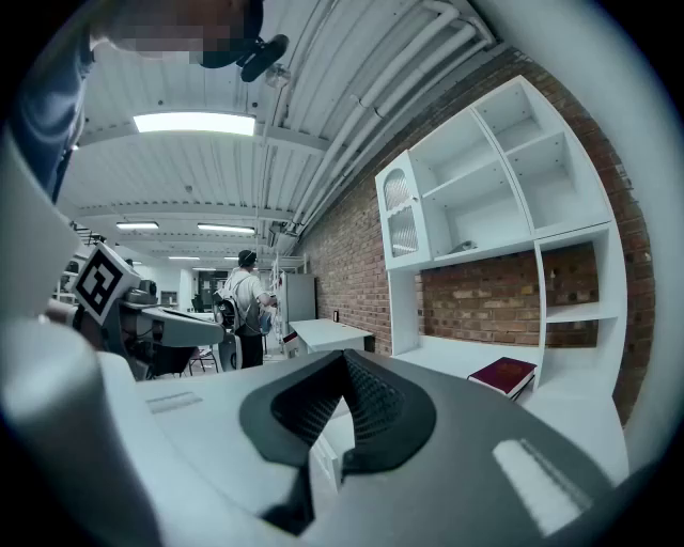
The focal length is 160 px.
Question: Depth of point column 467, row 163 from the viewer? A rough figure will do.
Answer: Approx. 0.7 m

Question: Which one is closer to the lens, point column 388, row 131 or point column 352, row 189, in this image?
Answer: Point column 388, row 131

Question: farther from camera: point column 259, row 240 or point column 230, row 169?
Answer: Point column 259, row 240

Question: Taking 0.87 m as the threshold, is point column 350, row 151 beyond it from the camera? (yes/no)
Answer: Yes

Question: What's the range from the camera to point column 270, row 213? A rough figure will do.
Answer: Approx. 3.0 m

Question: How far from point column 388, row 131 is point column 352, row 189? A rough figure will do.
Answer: Approx. 0.8 m

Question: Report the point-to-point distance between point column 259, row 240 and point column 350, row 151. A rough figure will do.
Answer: Approx. 3.8 m

